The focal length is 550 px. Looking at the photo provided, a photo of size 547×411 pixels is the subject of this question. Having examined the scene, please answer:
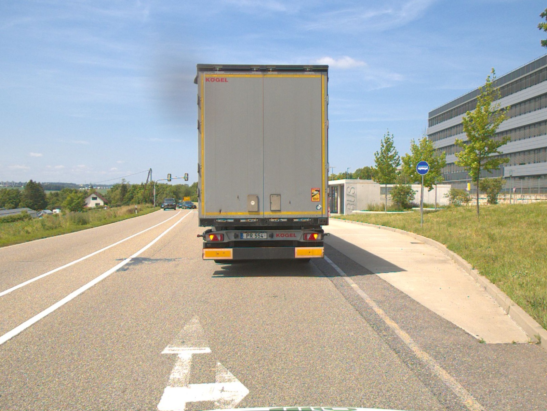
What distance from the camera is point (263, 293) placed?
30.0 ft

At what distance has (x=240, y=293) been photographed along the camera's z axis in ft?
30.7

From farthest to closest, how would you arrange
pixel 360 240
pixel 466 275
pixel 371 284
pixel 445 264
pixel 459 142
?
pixel 459 142 → pixel 360 240 → pixel 445 264 → pixel 466 275 → pixel 371 284

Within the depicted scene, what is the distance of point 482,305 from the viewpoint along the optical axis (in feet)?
26.1

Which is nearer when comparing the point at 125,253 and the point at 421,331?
the point at 421,331

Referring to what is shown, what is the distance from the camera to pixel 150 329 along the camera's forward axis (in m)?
6.49

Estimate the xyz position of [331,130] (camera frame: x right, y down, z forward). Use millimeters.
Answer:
(1117, -1372, 10544)

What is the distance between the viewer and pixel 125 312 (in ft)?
25.0

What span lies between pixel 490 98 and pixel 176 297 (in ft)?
68.6

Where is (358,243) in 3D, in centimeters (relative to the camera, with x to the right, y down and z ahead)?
(290, 123, 1887)

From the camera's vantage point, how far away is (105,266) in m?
12.7

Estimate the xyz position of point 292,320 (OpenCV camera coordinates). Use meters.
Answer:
(0.25, 1.40, 7.04)

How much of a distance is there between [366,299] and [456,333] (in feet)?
7.32

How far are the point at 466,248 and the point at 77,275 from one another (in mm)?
9530

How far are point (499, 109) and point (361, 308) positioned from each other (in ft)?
65.2

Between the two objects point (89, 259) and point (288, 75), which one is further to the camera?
point (89, 259)

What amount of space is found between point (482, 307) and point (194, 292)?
4.50 metres

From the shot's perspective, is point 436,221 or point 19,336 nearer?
point 19,336

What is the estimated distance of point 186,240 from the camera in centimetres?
2078

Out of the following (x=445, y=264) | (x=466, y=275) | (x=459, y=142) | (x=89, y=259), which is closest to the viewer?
(x=466, y=275)

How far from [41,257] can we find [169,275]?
5979mm

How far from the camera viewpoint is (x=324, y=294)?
8964 mm

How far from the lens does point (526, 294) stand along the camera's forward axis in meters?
7.72
